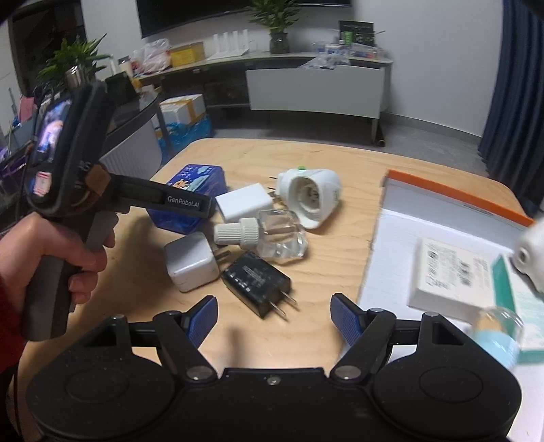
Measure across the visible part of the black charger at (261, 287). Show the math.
Real size: about 3.5 cm
Edge pixels: (246, 305), (277, 270)
Size in pixels = sqrt((277 - 246)^2 + (305 - 270)^2) = 47 px
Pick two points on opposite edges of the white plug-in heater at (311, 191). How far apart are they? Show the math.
Real size: about 5.7 cm
Edge pixels: (291, 168), (331, 213)
Size in pixels = sqrt((331 - 291)^2 + (213 - 168)^2) = 60 px
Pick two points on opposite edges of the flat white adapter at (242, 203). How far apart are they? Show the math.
Real size: about 5.2 cm
Edge pixels: (219, 212), (269, 195)
Size in pixels = sqrt((269 - 219)^2 + (212 - 195)^2) = 53 px
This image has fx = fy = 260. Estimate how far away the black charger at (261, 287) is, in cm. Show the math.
Depth = focal length * real size / size in pixels = 260 * 3.5 / 47 = 19.4 cm
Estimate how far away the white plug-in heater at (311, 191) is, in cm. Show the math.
Depth = focal length * real size / size in pixels = 260 * 5.7 / 60 = 24.7 cm
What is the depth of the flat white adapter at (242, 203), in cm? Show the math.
Depth = focal length * real size / size in pixels = 260 * 5.2 / 53 = 25.5 cm
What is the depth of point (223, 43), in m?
1.18
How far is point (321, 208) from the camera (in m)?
0.23
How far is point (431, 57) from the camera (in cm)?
93.8
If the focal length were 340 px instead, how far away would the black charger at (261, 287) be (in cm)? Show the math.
Depth = focal length * real size / size in pixels = 340 * 3.5 / 47 = 25.3 cm
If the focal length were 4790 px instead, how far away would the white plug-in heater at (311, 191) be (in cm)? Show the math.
Depth = focal length * real size / size in pixels = 4790 * 5.7 / 60 = 455.1 cm
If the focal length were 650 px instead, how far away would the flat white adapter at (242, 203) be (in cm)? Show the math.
Depth = focal length * real size / size in pixels = 650 * 5.2 / 53 = 63.8 cm
